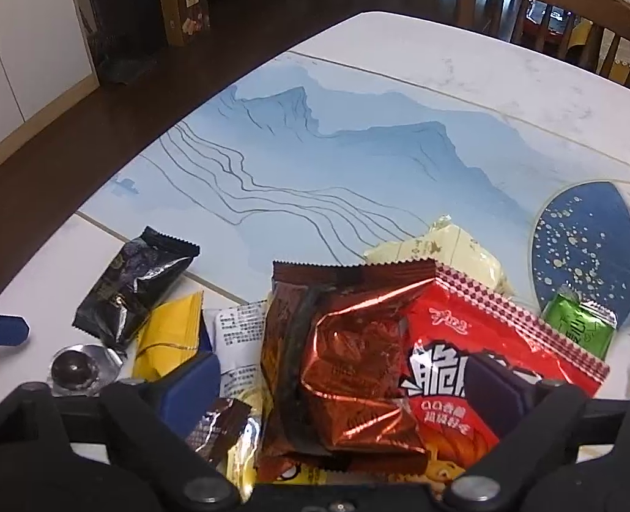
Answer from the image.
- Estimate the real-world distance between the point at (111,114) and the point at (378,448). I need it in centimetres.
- Just about 188.1 centimetres.
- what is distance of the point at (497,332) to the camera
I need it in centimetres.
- Around 19.3 centimetres.
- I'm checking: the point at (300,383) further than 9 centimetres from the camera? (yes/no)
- Yes.
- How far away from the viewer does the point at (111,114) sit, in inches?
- It's 66.5 inches away.
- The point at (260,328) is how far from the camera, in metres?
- Roughly 0.239 metres.
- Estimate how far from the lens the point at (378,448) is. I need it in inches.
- Approximately 6.0 inches.
